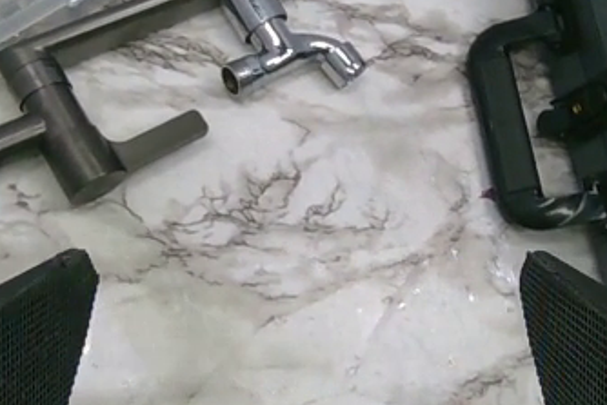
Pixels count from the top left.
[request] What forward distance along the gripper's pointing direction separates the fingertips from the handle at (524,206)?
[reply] 17.3 centimetres.
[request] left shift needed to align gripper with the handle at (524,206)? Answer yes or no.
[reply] no
